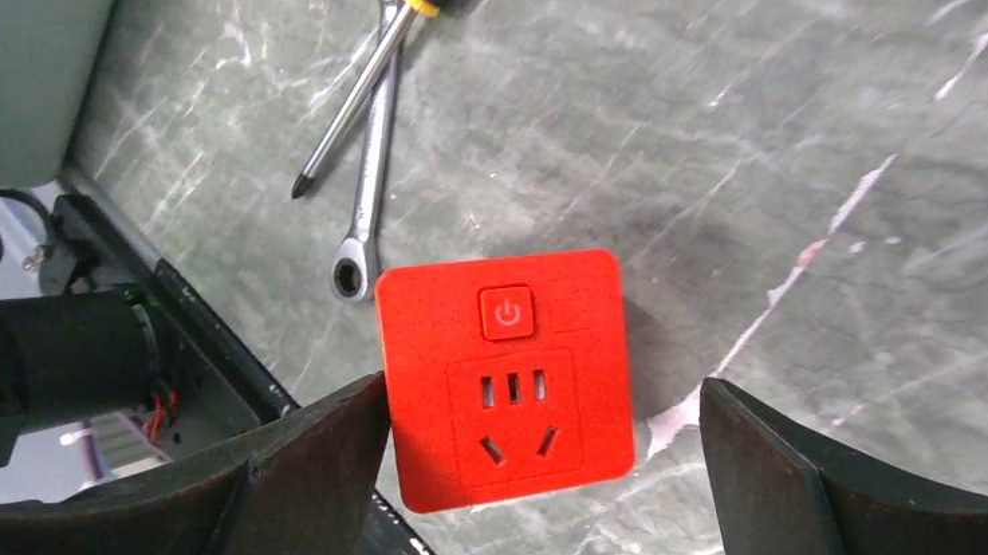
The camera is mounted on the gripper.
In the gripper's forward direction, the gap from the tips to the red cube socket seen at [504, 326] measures 0.2 inches.
